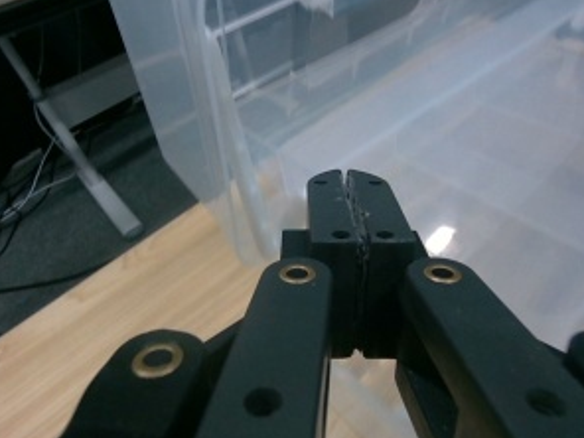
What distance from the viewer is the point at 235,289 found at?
1.193ft

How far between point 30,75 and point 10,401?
128.7cm

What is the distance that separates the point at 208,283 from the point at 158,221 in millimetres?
1153

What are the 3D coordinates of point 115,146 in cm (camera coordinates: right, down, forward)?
(-74.2, -30.5, 183.8)

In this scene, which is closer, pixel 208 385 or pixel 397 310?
pixel 208 385

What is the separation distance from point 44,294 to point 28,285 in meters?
0.083

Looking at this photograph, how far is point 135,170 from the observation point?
1.693m

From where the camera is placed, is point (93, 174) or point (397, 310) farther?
point (93, 174)

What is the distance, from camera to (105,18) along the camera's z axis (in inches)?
68.45

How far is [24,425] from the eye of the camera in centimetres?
31.4

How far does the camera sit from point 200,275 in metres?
0.381

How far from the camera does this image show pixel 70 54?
1.660 metres

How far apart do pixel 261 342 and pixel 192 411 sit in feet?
0.041

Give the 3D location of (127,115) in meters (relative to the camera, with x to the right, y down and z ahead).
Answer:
(-0.758, -0.480, 2.009)

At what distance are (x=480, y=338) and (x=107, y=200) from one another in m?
1.632

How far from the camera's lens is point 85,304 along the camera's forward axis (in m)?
0.383

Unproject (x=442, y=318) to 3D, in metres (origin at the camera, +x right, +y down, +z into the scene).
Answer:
(0.023, 0.015, 0.064)

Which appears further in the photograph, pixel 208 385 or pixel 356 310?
pixel 356 310

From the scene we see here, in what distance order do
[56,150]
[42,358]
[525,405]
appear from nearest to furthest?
[525,405]
[42,358]
[56,150]

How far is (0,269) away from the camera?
1.437 meters

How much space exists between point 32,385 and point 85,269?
1.125 metres

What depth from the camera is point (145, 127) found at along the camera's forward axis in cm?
190.8

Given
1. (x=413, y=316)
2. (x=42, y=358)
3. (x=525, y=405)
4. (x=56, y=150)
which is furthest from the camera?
(x=56, y=150)
